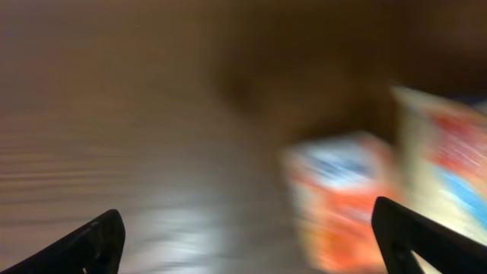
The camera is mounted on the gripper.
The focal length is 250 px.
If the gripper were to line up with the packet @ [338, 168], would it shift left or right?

right

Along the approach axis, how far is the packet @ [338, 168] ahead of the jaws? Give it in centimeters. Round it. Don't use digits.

six centimetres

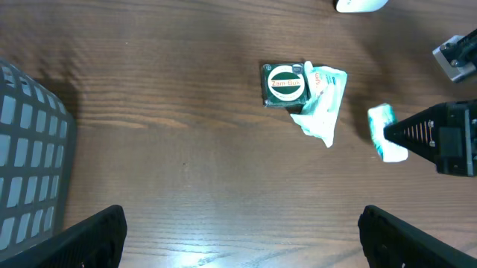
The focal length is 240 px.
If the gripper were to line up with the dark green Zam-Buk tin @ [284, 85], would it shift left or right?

right

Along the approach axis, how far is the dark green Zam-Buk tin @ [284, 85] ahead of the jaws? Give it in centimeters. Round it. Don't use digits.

twenty-nine centimetres

